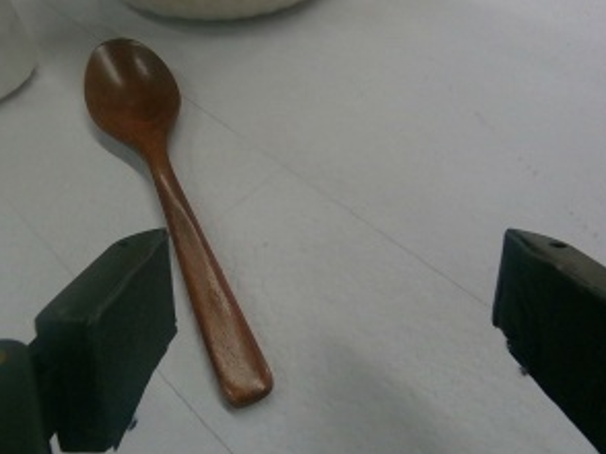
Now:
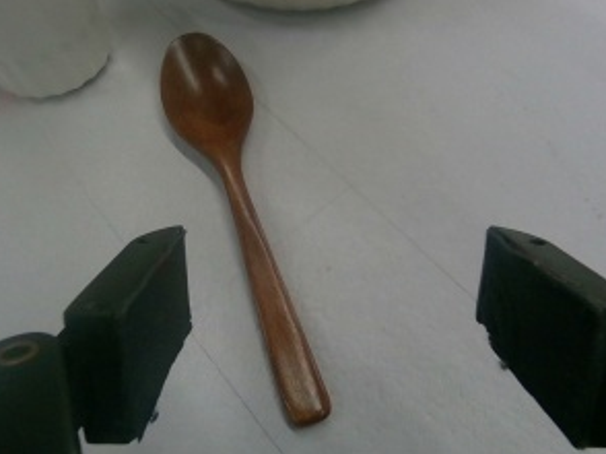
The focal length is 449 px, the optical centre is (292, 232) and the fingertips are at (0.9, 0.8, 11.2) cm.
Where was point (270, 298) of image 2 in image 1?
[202, 278]
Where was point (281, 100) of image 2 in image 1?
[210, 96]
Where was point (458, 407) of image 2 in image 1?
[415, 369]
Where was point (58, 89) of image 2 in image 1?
out of view
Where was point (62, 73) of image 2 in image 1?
out of view
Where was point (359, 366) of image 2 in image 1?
[304, 338]
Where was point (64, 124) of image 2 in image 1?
out of view
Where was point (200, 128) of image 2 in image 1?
[127, 126]
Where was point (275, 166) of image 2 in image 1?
[205, 154]
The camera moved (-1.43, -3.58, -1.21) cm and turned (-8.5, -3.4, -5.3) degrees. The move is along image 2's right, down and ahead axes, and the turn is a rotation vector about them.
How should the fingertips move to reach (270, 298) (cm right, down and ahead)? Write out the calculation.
Match in image 1: (202, 278)
Lens distortion: small
With the camera's turn undone = (202, 278) rotated by (8.5, 3.4, 5.3) degrees = (229, 204)
Disparity in y = 204 - 298 = -94 px
Pixels from centre = 204 - 232 = -28 px
Depth = (focal length · move down - pixels from centre · move ahead) / disparity = (449 · (-3.58) - (-28) · (-1.21)) / (-94) = (-1607.42 - 33.88) / (-94) = -1641.3 / (-94) = 17.5 cm
Right of the camera = (x - centre x) · depth / focal length = (270 - 292) · 17.5 / 449 = -0.9 cm
Down from the camera = (y - centre y) · depth / focal length = (298 - 232) · 17.5 / 449 = 2.6 cm
Offset = (right, down, depth) - fingertips = (-0.9, 2.6, 17.5) - (0.9, 0.8, 11.2) = (-1.8, 1.8, 6.3) cm
Would the fingertips close on that exact spot? no
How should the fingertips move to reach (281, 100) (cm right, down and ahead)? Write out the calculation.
Match in image 1: (210, 96)
Lens distortion: small
With the camera's turn undone = (210, 96) rotated by (8.5, 3.4, 5.3) degrees = (250, 15)
Disparity in y = 15 - 100 = -85 px
Pixels from centre = 15 - 232 = -217 px
Depth = (focal length · move down - pixels from centre · move ahead) / disparity = (449 · (-3.58) - (-217) · (-1.21)) / (-85) = (-1607.42 - 262.57) / (-85) = -1869.99 / (-85) = 22.0 cm
Right of the camera = (x - centre x) · depth / focal length = (281 - 292) · 22.0 / 449 = -0.5 cm
Down from the camera = (y - centre y) · depth / focal length = (100 - 232) · 22.0 / 449 = -6.5 cm
Offset = (right, down, depth) - fingertips = (-0.5, -6.5, 22.0) - (0.9, 0.8, 11.2) = (-1.4, -7.3, 10.8) cm
Would the fingertips close on that exact spot? no
